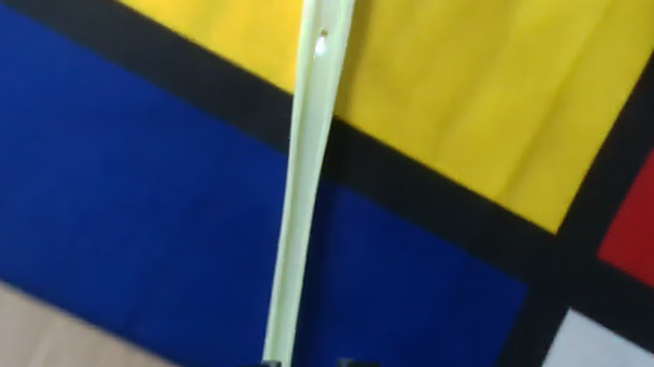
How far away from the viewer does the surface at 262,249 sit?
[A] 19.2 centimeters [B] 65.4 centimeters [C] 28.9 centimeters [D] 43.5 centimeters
[C]
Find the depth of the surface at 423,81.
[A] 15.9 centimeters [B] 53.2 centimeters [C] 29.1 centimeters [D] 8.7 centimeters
[C]
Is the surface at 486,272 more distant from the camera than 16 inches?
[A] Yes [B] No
[B]
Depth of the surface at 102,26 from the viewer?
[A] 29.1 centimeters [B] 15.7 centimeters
[A]
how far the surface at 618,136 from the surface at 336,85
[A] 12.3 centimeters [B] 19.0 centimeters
[A]
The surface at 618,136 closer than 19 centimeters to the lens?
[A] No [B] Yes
[A]
